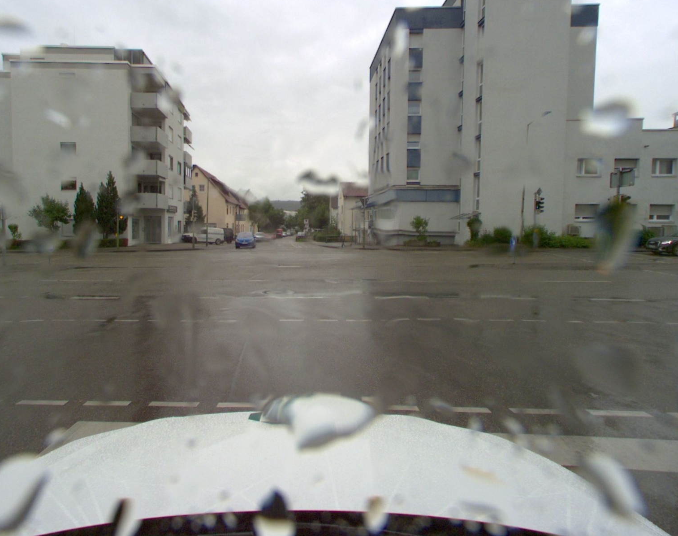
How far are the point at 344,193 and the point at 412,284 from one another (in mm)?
60385

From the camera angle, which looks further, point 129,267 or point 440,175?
point 440,175

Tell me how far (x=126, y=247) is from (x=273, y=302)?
2434cm

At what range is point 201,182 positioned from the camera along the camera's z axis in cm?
6311

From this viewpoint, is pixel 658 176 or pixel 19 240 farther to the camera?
pixel 658 176

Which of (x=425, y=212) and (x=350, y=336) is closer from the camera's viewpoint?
(x=350, y=336)

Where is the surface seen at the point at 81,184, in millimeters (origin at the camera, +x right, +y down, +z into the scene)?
(-19474, -6200, 30143)

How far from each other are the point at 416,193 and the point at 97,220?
85.2 feet

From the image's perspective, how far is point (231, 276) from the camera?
16777 mm

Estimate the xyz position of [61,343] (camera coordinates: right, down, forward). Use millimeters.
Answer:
(-4591, 1246, 6672)

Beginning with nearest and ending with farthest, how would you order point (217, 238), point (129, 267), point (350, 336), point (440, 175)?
point (350, 336), point (129, 267), point (440, 175), point (217, 238)

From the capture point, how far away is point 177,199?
42995mm

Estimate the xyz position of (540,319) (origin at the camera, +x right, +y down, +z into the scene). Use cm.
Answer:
(404, 102, 967)

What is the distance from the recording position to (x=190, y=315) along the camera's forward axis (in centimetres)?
946

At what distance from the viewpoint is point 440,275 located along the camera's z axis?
57.2 feet

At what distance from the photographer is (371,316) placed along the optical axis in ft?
31.4

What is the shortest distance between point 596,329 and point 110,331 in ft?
29.7

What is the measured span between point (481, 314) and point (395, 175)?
28902 mm

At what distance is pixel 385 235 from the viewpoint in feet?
139

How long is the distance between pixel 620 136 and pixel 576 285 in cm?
2430

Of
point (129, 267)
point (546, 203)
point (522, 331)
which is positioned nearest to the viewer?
point (522, 331)

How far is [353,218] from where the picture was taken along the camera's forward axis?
74.9 metres

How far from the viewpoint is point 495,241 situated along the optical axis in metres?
31.6
